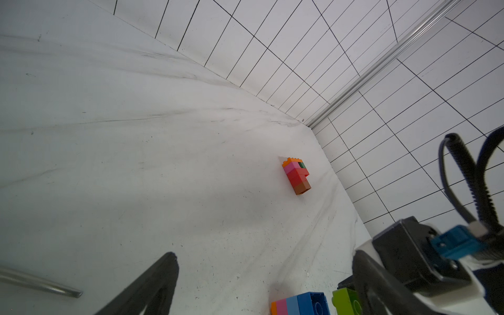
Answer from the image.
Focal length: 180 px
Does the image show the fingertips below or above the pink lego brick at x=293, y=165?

Below

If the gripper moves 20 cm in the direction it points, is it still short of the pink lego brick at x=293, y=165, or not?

Yes

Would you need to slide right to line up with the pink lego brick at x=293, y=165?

Yes

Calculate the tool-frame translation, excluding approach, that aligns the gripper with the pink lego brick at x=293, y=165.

Right by 8.4 cm and down by 13.6 cm

